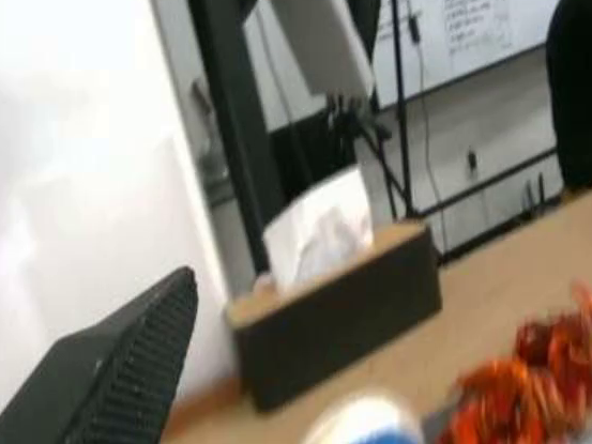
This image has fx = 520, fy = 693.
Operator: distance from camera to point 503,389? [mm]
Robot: 353 mm
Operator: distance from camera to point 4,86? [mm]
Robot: 553 mm
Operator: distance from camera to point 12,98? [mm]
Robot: 556 mm
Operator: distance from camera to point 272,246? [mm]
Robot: 593 mm
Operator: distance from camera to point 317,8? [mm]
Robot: 1201 mm
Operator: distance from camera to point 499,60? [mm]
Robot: 2574 mm
